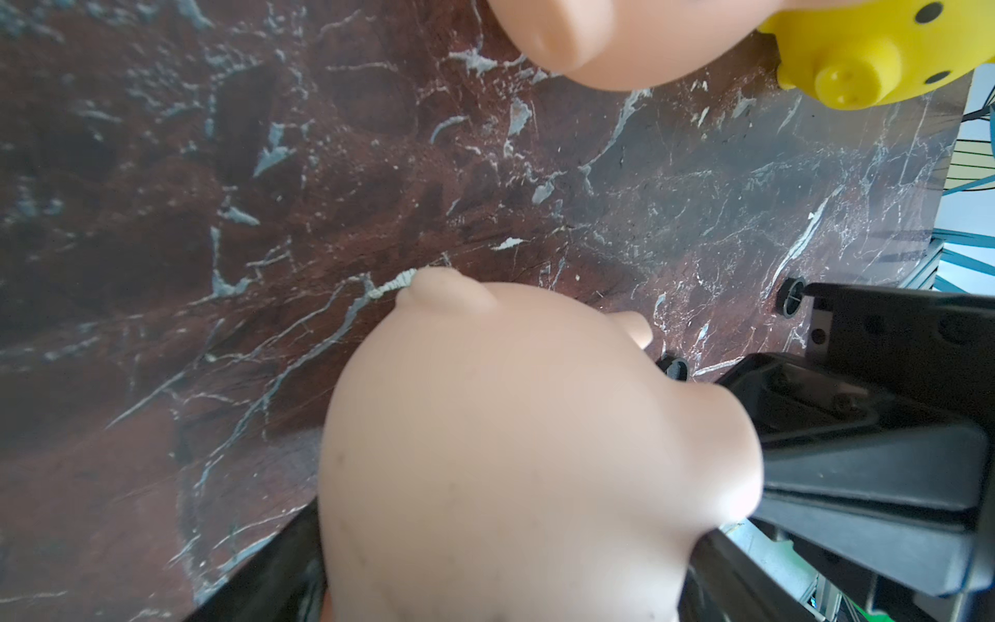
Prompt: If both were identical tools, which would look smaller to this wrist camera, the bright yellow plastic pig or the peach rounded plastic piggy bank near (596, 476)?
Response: The bright yellow plastic pig.

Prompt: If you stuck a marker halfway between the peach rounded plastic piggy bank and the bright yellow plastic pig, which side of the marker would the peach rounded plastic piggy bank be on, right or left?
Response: Left.

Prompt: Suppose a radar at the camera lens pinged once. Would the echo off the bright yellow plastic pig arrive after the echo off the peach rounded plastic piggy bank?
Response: Yes.

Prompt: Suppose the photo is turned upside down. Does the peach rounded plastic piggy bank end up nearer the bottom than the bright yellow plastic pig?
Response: No.

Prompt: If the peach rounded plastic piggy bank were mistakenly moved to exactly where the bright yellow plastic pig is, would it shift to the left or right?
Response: Right.

